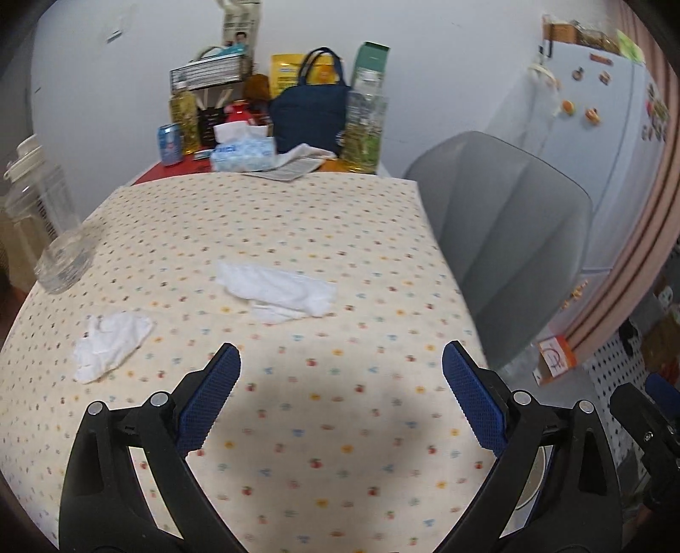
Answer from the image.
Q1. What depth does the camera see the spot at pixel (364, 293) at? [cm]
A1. Roughly 28.3 centimetres.

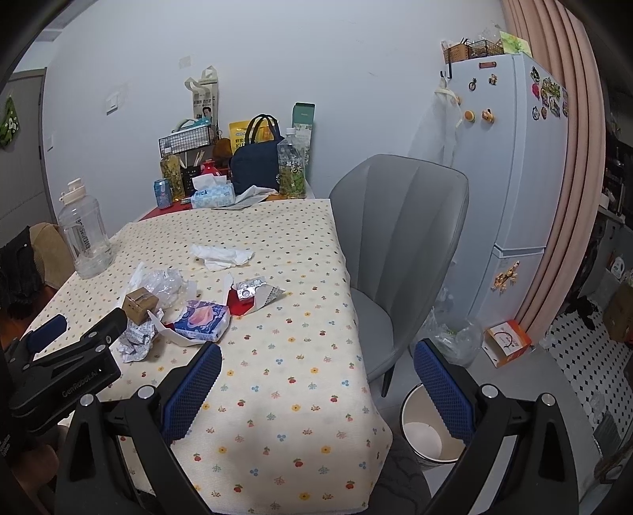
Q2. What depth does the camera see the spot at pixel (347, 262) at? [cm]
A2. Roughly 82.6 centimetres.

